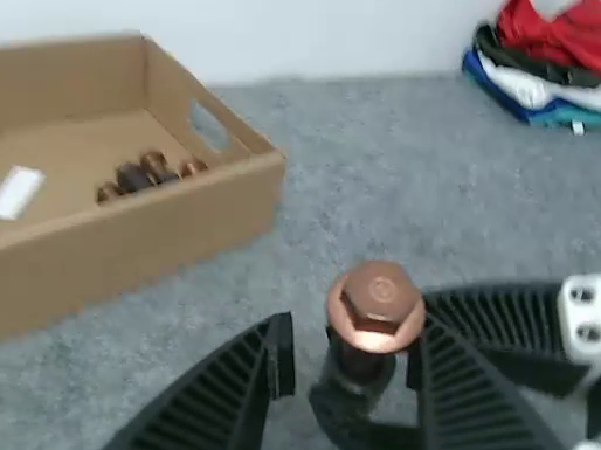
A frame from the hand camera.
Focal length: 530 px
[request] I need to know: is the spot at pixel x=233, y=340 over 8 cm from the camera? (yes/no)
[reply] Yes.
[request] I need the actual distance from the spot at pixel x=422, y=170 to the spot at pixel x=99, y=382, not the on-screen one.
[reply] Roughly 33.8 cm.
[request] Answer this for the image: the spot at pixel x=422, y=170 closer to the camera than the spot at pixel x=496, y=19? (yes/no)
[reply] Yes.
